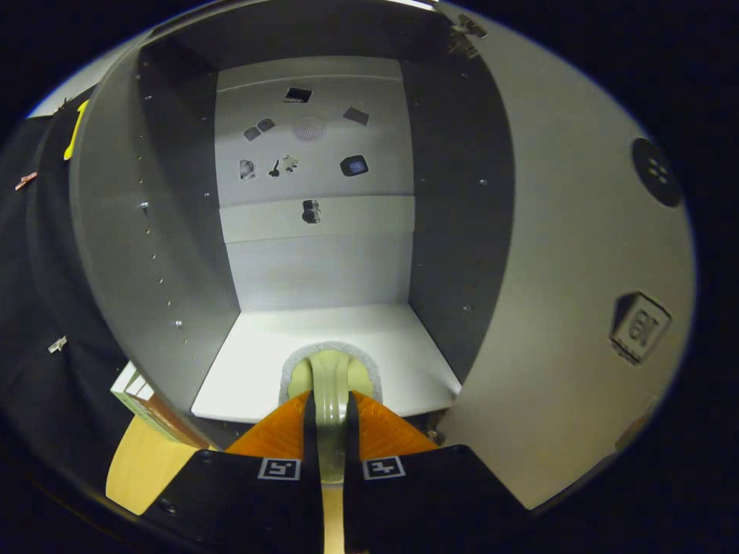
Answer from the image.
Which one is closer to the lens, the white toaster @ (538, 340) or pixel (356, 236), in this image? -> no white toaster visible
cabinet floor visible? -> yes
